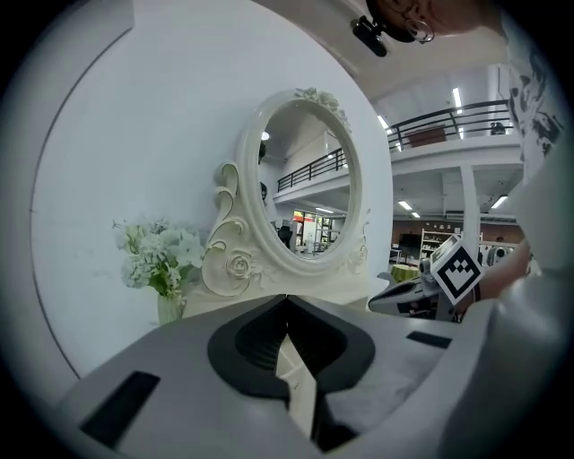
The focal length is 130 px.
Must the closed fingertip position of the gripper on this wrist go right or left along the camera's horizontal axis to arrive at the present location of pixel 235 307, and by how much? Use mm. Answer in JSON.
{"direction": "left", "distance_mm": 43}

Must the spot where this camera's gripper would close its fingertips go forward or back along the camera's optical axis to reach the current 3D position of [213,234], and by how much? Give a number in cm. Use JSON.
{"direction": "forward", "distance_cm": 16.2}

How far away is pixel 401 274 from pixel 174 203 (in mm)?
3613

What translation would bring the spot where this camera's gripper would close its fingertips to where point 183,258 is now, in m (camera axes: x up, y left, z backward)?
(0.012, 0.157, -0.059)

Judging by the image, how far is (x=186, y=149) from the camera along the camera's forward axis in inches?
10.35

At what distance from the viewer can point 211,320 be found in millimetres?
65

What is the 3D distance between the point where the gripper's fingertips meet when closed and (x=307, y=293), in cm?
32.6

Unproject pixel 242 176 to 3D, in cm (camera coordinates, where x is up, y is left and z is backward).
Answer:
(12.1, 9.6, -28.5)

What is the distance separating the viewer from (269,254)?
33.5cm

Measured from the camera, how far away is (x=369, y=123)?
0.68 metres

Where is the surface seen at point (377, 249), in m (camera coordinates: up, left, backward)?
(-0.118, -0.548, -0.720)

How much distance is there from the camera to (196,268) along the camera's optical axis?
0.26m

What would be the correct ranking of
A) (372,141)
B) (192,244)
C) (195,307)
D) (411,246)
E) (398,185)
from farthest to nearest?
(411,246) > (398,185) > (372,141) > (195,307) > (192,244)

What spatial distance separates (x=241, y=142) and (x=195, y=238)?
0.814 feet

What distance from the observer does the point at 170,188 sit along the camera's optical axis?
0.26 metres

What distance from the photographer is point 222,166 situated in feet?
0.87

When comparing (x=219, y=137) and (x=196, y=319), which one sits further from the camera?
(x=219, y=137)

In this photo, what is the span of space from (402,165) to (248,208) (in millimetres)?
3270

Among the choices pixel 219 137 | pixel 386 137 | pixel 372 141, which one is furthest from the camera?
pixel 386 137

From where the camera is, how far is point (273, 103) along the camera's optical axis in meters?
0.31

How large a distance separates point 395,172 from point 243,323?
3.44 meters

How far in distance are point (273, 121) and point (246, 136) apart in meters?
0.12

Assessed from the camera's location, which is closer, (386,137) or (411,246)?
(386,137)

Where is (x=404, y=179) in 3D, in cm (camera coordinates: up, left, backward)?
(113.1, -265.7, -237.6)

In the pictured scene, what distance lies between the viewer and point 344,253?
1.618 feet

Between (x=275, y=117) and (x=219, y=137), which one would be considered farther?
(x=275, y=117)

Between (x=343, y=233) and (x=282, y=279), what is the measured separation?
328 millimetres
